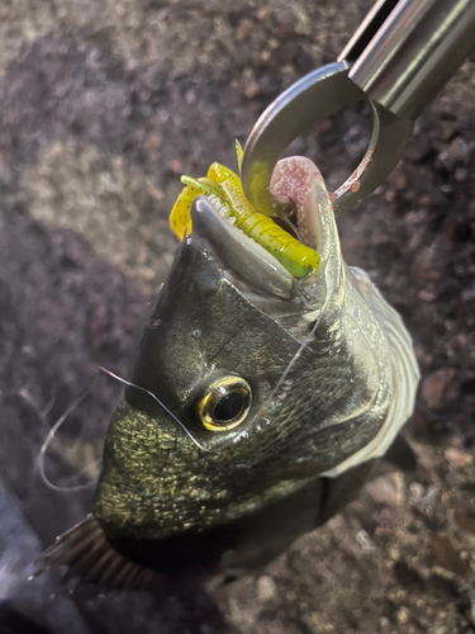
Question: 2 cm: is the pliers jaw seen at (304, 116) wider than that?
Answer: Yes

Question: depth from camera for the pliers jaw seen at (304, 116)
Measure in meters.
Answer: 0.134 m

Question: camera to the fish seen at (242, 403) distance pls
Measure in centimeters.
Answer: 17.5 cm

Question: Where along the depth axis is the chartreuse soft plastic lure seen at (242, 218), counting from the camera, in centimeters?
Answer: 15.4 cm

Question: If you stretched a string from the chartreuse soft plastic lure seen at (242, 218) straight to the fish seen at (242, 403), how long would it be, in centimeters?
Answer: 5.7 cm

